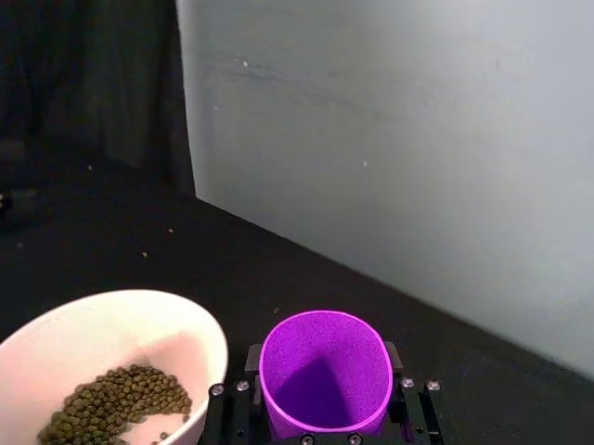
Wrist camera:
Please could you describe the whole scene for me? A purple cup is held by the gripper at the bottom of the view, with a white bowl of small greenish-brown, bean-like pieces to its left. They are over a black surface with a few scattered specks on it. A plain grey panel stands behind, with dark fabric hanging at the upper left.
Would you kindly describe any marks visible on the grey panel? The grey panel is mostly plain, with a few small pale specks and faint smudges on it.
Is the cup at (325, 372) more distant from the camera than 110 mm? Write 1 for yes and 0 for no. 1
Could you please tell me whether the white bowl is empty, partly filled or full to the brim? Partly filled
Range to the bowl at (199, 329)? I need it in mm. roughly 258 mm
